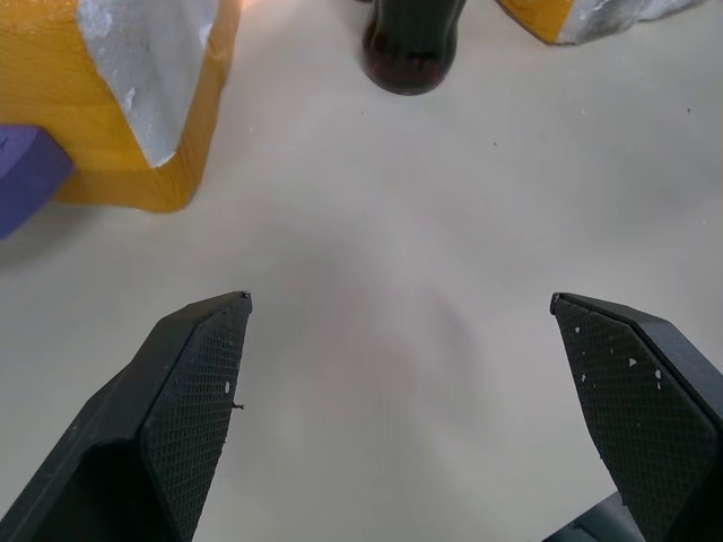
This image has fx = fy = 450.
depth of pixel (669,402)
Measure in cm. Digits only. 6.5
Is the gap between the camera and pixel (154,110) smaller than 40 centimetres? yes
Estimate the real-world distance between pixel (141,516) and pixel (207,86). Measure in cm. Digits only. 21.4
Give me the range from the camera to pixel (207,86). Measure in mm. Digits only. 225
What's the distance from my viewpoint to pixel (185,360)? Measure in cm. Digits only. 6.9
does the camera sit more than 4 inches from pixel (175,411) no
